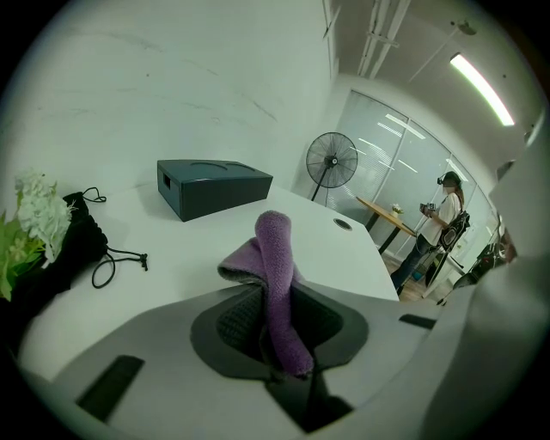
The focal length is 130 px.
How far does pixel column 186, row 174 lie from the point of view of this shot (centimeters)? It's roughly 17.9 cm from the lens.
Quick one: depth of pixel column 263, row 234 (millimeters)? It's about 105 mm away.
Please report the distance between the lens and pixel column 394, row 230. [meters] 1.389 m or so.
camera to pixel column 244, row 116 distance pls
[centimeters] 41.8 cm or so.
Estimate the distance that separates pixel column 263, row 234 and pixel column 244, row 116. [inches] 20.9 in or so.
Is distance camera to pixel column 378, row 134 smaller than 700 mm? no
